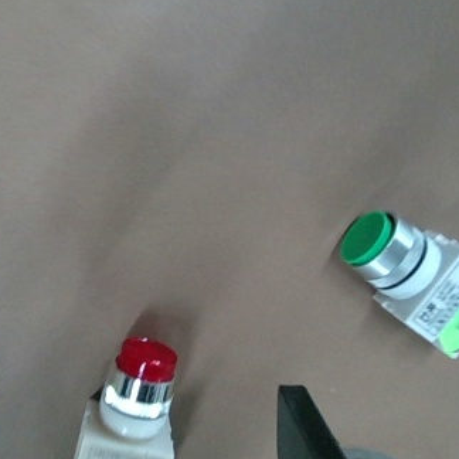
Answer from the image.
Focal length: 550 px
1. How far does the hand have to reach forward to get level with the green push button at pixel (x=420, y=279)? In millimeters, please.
45 mm.
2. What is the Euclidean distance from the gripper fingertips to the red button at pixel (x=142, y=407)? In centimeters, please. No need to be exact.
5 cm.
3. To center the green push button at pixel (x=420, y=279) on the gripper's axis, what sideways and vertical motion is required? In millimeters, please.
Right 111 mm, up 26 mm.
